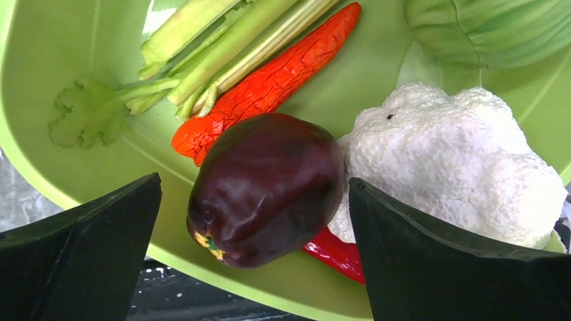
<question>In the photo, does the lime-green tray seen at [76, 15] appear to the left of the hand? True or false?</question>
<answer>True</answer>
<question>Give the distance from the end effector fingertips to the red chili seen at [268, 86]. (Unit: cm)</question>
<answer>Approx. 7.1cm</answer>
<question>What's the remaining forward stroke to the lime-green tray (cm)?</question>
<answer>Approx. 6.8cm</answer>
